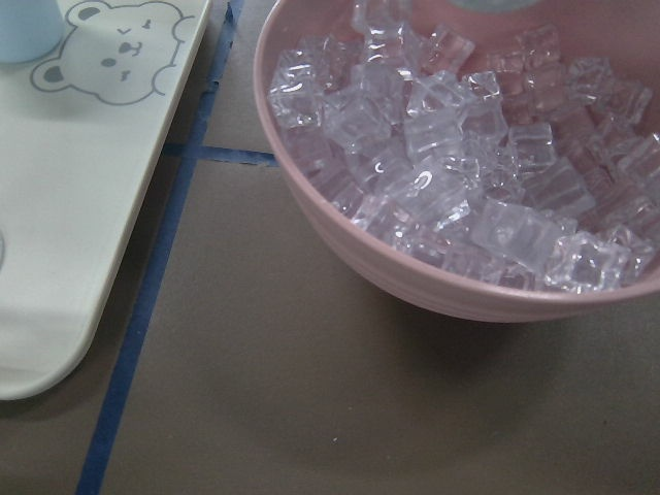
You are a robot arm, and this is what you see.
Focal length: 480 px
Taking depth into account, the surface at (x=58, y=255) and the surface at (x=161, y=387) are 0.092 m apart.
Relative to the camera, the surface at (x=54, y=97) sits at a depth of 0.300 m.
From the surface at (x=560, y=394) to the surface at (x=179, y=367) it is 0.178 m.
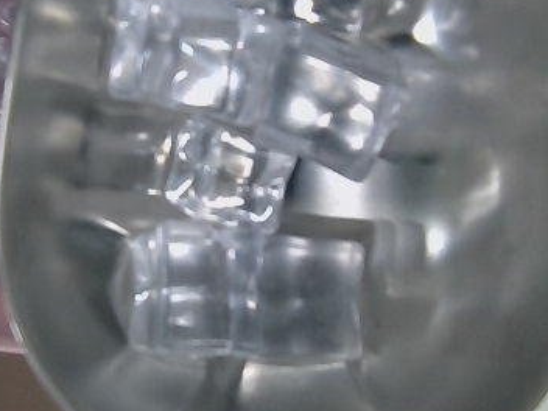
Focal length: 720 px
Taking depth into account, the surface at (x=389, y=235) and the surface at (x=72, y=290) are 0.060 m apart.
Relative to the camera, the surface at (x=385, y=168) sits at a depth of 0.139 m.
From the surface at (x=385, y=168) to the surface at (x=86, y=374) it is 0.067 m.
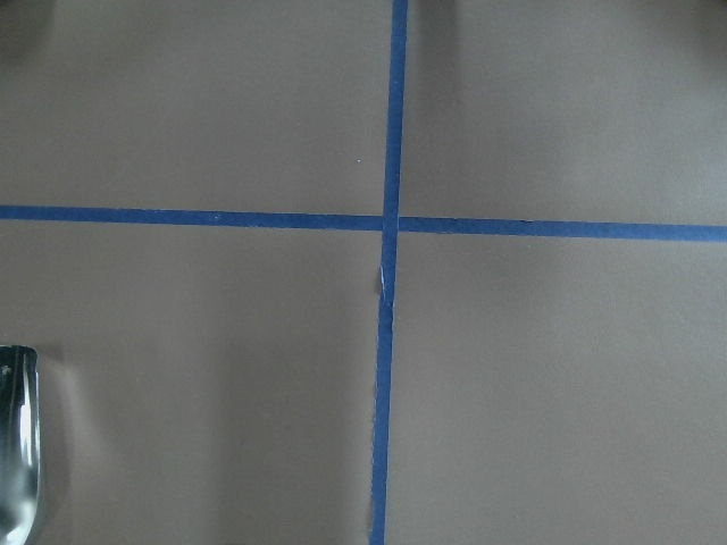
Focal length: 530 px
Taking depth into account, the surface at (x=471, y=402) and the surface at (x=85, y=489) are 0.271 m apart.
Relative to the camera, the surface at (x=85, y=489) sits at a depth of 0.361 m.
From the surface at (x=593, y=201) to the surface at (x=341, y=208) it is 0.163 m.
